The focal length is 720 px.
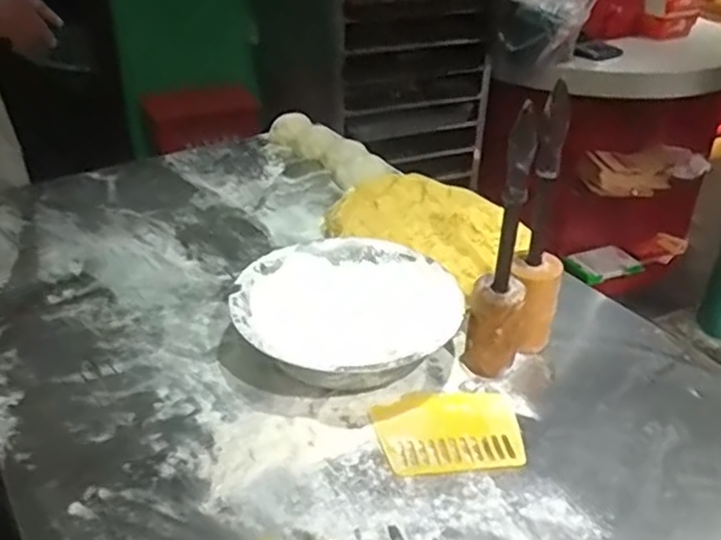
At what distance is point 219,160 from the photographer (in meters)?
1.45

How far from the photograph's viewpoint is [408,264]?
3.184 ft

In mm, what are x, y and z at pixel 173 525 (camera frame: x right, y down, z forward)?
(-179, 245, 692)

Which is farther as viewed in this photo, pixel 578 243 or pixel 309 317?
pixel 578 243

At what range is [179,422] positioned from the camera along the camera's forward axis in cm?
81.1

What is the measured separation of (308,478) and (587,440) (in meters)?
0.31

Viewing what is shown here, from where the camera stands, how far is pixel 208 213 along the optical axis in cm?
124.1

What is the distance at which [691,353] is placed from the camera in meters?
0.92

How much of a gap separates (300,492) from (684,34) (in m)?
2.19

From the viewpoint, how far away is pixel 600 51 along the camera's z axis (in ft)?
6.80

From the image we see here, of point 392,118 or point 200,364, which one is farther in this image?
point 392,118

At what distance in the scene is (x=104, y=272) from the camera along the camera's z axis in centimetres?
108.5

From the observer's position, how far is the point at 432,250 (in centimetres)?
103.8

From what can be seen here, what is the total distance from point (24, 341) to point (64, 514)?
1.047ft

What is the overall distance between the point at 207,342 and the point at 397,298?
0.26 meters

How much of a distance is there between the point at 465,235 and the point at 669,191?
1.55 metres

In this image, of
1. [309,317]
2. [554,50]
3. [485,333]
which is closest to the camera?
[485,333]

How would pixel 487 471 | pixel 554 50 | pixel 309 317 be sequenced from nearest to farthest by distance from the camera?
pixel 487 471
pixel 309 317
pixel 554 50

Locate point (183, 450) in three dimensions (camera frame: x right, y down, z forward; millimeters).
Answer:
(-190, 193, 772)

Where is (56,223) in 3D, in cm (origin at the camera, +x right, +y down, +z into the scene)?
(-51.8, -7.9, 122.8)

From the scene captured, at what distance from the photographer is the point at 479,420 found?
806 mm

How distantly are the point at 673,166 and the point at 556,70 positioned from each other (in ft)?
1.86

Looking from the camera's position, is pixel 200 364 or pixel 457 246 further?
pixel 457 246
